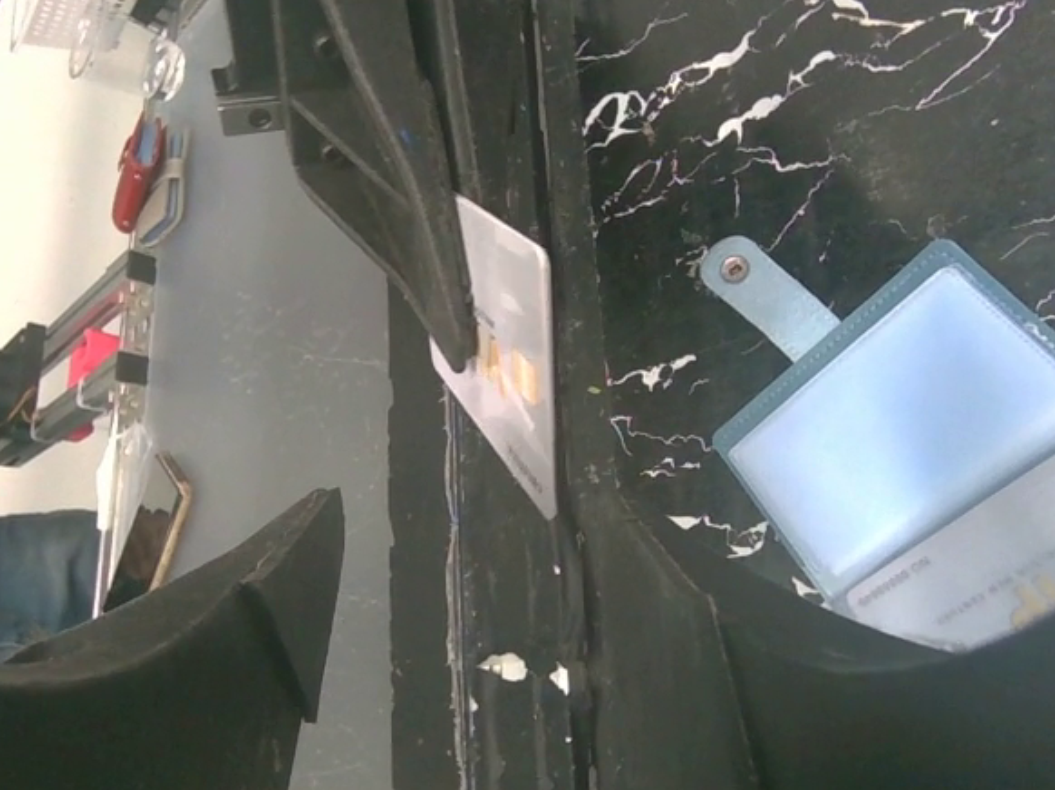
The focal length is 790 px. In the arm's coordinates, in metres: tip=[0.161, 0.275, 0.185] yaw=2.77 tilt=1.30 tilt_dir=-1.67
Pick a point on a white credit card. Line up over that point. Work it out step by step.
White credit card: pixel (503, 386)
Going straight down, the gripper lands at: (814, 566)
Offset right in the image ~ 0.003 m
Offset up in the image ~ 0.025 m
Image right, in the arm's axes = (cos(yaw), sin(yaw)) = (cos(2.77), sin(2.77)) = (-0.932, 0.363)
Image up, in the arm's axes = (-sin(yaw), cos(yaw)) = (-0.363, -0.932)
Move = offset right * image right + offset up * image up = 0.003 * (-0.932, 0.363) + 0.025 * (-0.363, -0.932) = (-0.012, -0.022) m
Goal = tip + move = (0.161, 0.275) + (-0.012, -0.022) = (0.149, 0.253) m
Length of the move = sqrt((-0.012)**2 + (-0.022)**2) = 0.025 m
Lined up before the move (within 0.02 m)? 0.025 >= 0.02, so no
